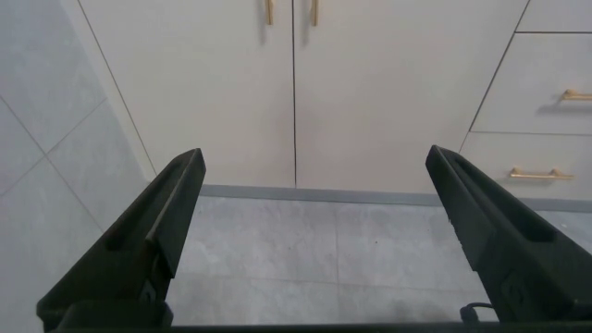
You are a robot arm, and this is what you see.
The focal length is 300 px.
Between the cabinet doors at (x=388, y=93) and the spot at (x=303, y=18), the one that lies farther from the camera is the cabinet doors at (x=388, y=93).
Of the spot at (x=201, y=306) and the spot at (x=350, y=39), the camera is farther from the spot at (x=201, y=306).
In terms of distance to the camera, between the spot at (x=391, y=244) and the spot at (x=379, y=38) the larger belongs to the spot at (x=391, y=244).
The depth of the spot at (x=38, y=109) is 53.2 cm.
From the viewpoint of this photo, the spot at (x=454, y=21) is 54.1 cm away.
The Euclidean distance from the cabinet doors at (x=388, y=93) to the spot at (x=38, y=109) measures 67.5 cm.
